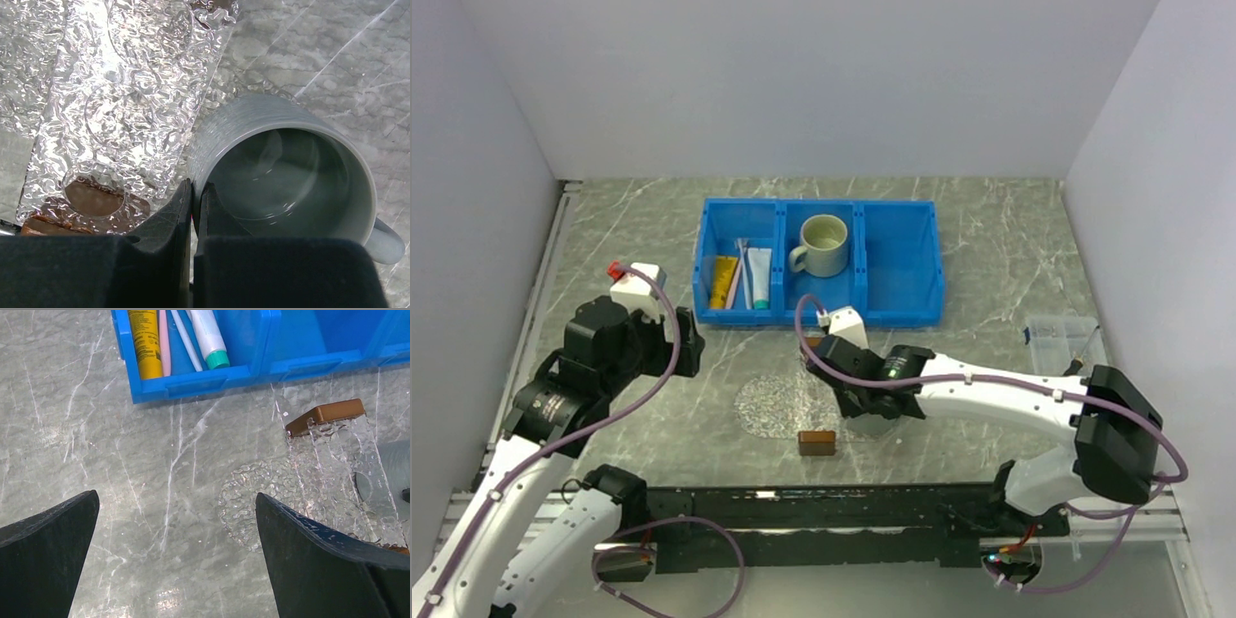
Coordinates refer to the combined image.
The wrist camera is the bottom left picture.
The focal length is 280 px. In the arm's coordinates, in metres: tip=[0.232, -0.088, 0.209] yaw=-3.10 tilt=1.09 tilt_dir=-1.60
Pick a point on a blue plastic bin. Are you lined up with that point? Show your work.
Blue plastic bin: pixel (198, 382)
Where the gripper would land if lowered straight down: (159, 511)
Error right in the image ≈ 0.037 m
Error up in the image ≈ 0.146 m
Image right, in the arm's axes = (cos(yaw), sin(yaw)) = (cos(-3.10), sin(-3.10)) = (-0.999, -0.042)
Image up, in the arm's axes = (-sin(yaw), cos(yaw)) = (0.042, -0.999)
Move = error right × image right + error up × image up = 0.037 × (-0.999, -0.042) + 0.146 × (0.042, -0.999) = (-0.031, -0.147) m
New position = tip + move = (0.232, -0.088) + (-0.031, -0.147) = (0.201, -0.235) m
Length of the move = √((-0.031)² + (-0.147)²) = 0.150 m
Lined up (within 0.02 m)? 0.150 ≥ 0.02, so no
